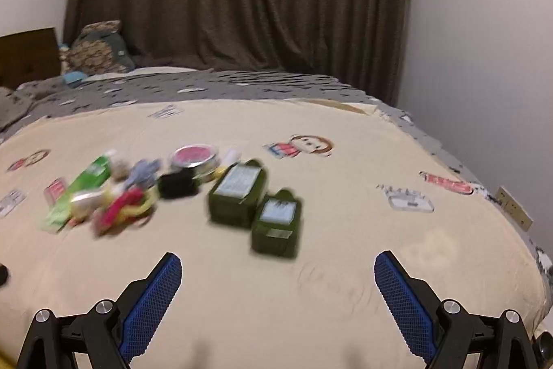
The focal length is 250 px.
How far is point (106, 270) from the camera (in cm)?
17.6
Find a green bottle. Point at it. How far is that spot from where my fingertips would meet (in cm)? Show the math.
Where the fingertips would meet: pixel (278, 257), depth ≈ 12.9 cm
Green bottle: pixel (277, 223), depth ≈ 21.1 cm
Forward = object depth - fingertip depth = 21.1 - 12.9 = 8.2 cm
Right of the fingertips ≈ 0.0 cm
Down from the fingertips ≈ -0.6 cm
Straight-line distance = √(forward² + right² + down²) = √(8.2² + 0.0² + (-0.6)²) = 8.2 cm
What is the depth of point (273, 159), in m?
0.373
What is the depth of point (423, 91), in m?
1.411
